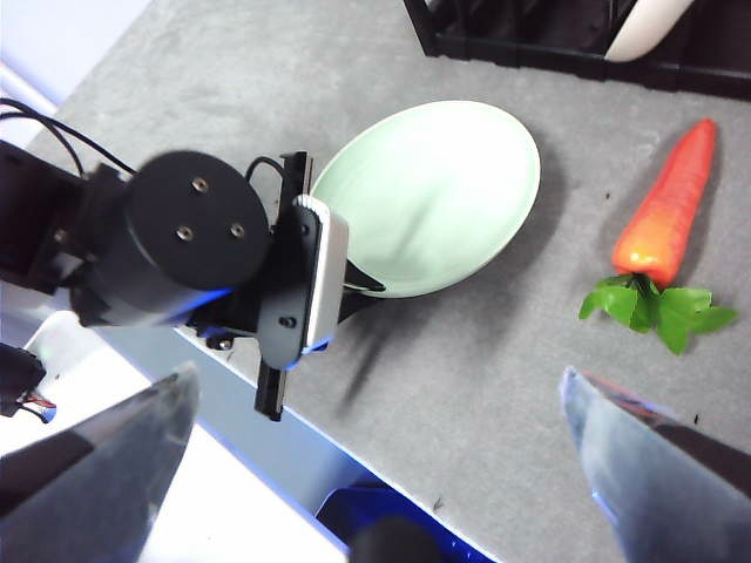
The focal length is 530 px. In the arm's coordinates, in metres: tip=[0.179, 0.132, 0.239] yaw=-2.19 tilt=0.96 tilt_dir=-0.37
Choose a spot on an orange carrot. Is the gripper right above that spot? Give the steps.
Orange carrot: pixel (670, 211)
Where the gripper would land: (510, 510)
Error right in the picture ≈ 0.123 m
Error up in the picture ≈ 0.161 m
Picture right, in the arm's axes = (cos(yaw), sin(yaw)) = (cos(-2.19), sin(-2.19)) = (-0.580, -0.814)
Picture up, in the arm's axes = (-sin(yaw), cos(yaw)) = (0.814, -0.580)
Move = error right × picture right + error up × picture up = 0.123 × (-0.580, -0.814) + 0.161 × (0.814, -0.580) = (0.060, -0.194) m
Goal = tip + move = (0.179, 0.132) + (0.060, -0.194) = (0.239, -0.062) m
Length of the move = √(0.060² + (-0.194)²) = 0.203 m
Lined up (within 0.02 m)? 0.203 ≥ 0.02, so no
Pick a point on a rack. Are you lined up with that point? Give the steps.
Rack: pixel (527, 47)
Where the gripper would land: (510, 510)
Error right in the picture ≈ 0.061 m
Error up in the picture ≈ 0.357 m
Picture right, in the arm's axes = (cos(yaw), sin(yaw)) = (cos(-2.19), sin(-2.19)) = (-0.580, -0.814)
Picture up, in the arm's axes = (-sin(yaw), cos(yaw)) = (0.814, -0.580)
Move = error right × picture right + error up × picture up = 0.061 × (-0.580, -0.814) + 0.357 × (0.814, -0.580) = (0.255, -0.257) m
Goal = tip + move = (0.179, 0.132) + (0.255, -0.257) = (0.434, -0.125) m
Length of the move = √(0.255² + (-0.257)²) = 0.362 m
Lined up (within 0.02 m)? 0.362 ≥ 0.02, so no
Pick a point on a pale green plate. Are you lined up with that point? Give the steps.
Pale green plate: pixel (434, 188)
Where the gripper would land: (510, 510)
Error right in the picture ≈ -0.032 m
Error up in the picture ≈ 0.252 m
Picture right, in the arm's axes = (cos(yaw), sin(yaw)) = (cos(-2.19), sin(-2.19)) = (-0.580, -0.814)
Picture up, in the arm's axes = (-sin(yaw), cos(yaw)) = (0.814, -0.580)
Move = error right × picture right + error up × picture up = -0.032 × (-0.580, -0.814) + 0.252 × (0.814, -0.580) = (0.224, -0.120) m
Goal = tip + move = (0.179, 0.132) + (0.224, -0.120) = (0.403, 0.012) m
Length of the move = √(0.224² + (-0.120)²) = 0.254 m
Lined up (within 0.02 m)? 0.254 ≥ 0.02, so no
